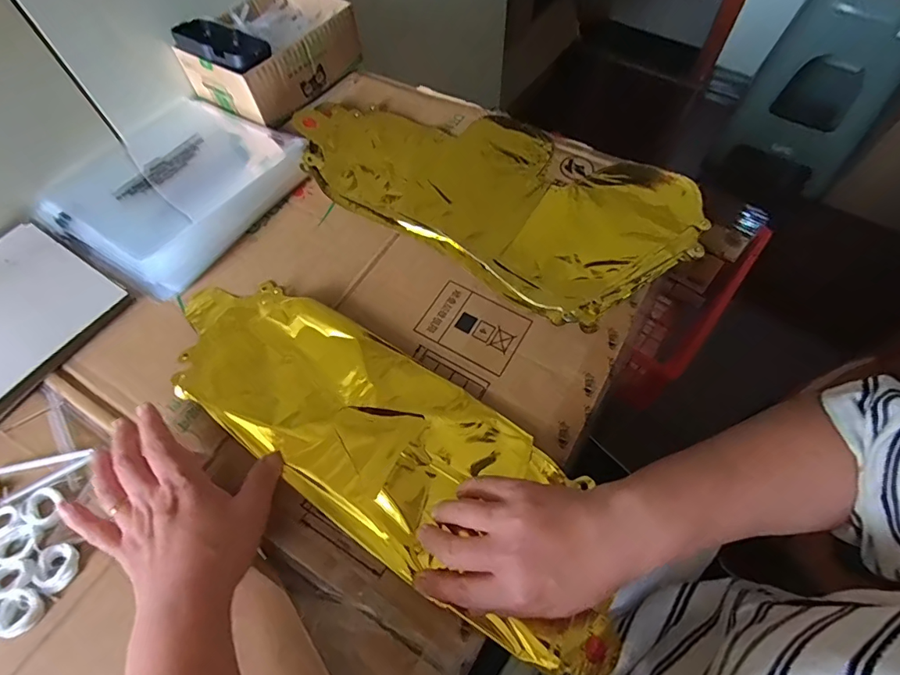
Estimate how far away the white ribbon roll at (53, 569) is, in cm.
32.7
